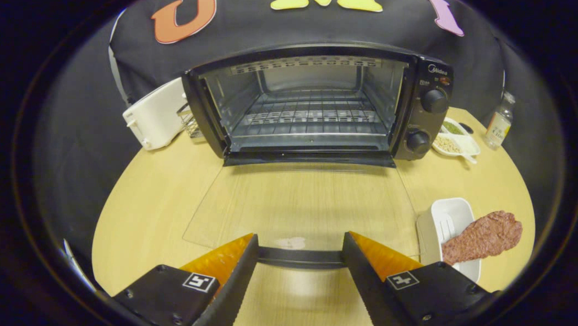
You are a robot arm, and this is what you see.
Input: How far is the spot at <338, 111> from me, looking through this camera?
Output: Maybe 32.8 centimeters.
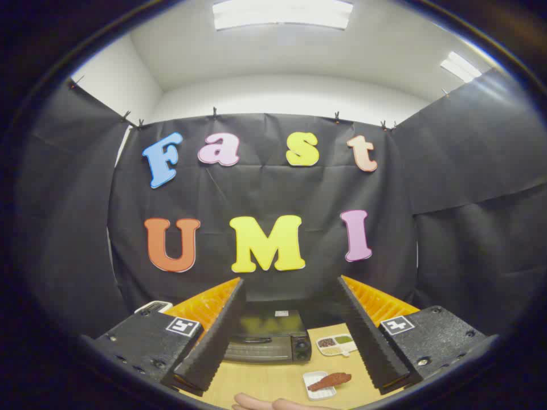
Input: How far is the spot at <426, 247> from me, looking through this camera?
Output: Maybe 76.1 centimeters.
